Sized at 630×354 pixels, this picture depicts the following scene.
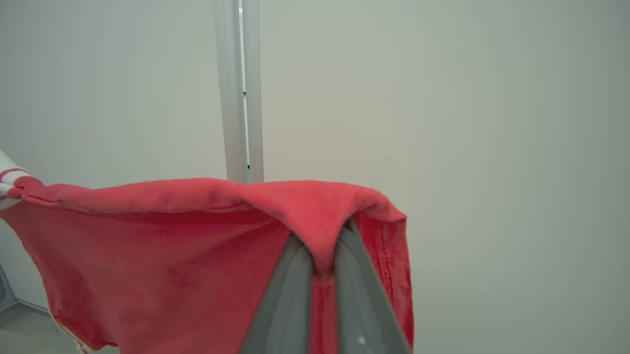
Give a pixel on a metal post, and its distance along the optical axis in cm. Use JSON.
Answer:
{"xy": [238, 89], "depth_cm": 43.2}

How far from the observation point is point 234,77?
42.7cm

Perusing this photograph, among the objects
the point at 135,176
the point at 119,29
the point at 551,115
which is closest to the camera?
the point at 551,115

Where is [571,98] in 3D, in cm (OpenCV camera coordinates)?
(37.4, -11.4, 33.8)

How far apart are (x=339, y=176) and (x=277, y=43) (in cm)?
24.9

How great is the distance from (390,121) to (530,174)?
0.234 metres

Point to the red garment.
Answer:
(172,255)

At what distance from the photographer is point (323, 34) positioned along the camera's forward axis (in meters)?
0.381

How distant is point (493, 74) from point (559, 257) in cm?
32.9

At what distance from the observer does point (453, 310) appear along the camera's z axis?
45.5 cm

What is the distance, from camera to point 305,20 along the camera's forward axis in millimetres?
381

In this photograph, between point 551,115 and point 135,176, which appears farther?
point 135,176

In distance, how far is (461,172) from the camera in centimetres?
39.3

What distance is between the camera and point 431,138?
390 millimetres

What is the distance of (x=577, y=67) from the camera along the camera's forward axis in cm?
32.7

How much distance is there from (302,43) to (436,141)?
26.9 cm

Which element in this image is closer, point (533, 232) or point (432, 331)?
point (533, 232)

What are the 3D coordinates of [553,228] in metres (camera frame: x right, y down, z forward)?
(0.393, 0.087, 0.385)

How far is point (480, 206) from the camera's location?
0.400m
